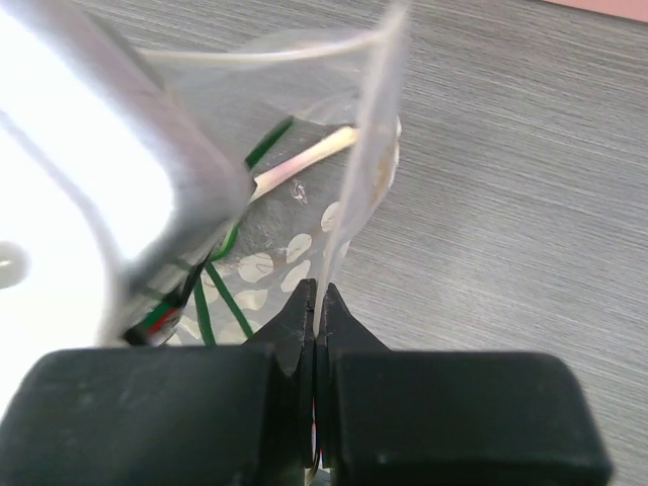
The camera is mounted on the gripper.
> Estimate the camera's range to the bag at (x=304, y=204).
33.4 cm.
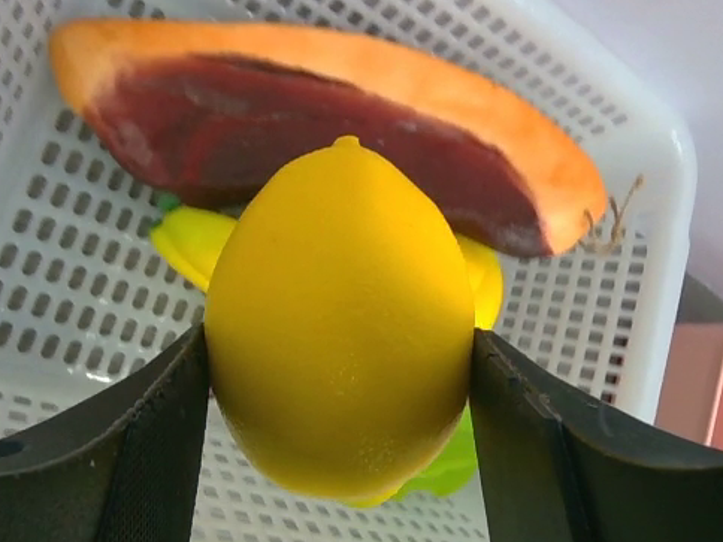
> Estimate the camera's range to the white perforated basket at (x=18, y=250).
24.6 cm.
